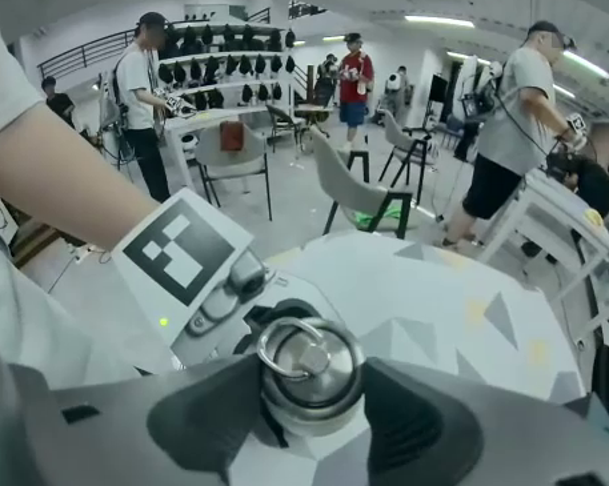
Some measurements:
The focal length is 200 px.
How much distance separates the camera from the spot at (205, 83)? 212.3 cm
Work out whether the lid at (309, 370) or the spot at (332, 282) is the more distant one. the spot at (332, 282)
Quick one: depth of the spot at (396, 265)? 31.7 cm
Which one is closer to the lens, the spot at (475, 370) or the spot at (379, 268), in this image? the spot at (475, 370)
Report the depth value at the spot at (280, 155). 284.4 cm
